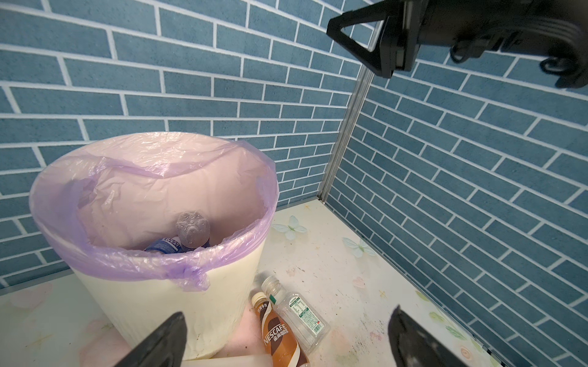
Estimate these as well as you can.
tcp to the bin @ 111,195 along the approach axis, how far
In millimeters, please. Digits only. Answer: 231
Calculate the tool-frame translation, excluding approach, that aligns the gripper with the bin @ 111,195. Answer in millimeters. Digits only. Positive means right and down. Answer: -268, 49
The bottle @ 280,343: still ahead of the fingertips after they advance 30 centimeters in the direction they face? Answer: no
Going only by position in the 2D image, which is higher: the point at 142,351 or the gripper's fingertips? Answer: the gripper's fingertips
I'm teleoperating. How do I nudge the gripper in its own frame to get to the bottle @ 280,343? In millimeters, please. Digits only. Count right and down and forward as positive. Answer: -7, 290, 161
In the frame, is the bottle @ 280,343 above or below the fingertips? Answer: below
